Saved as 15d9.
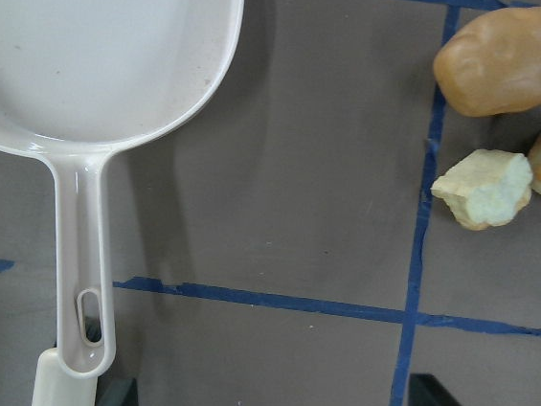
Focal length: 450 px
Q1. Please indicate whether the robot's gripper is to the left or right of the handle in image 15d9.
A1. right

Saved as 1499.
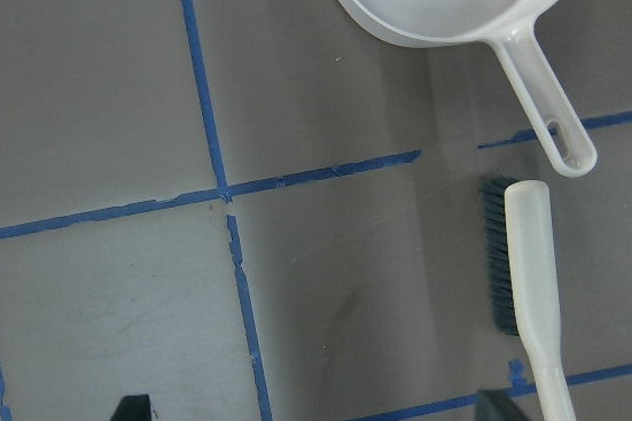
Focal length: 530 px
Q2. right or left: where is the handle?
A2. right

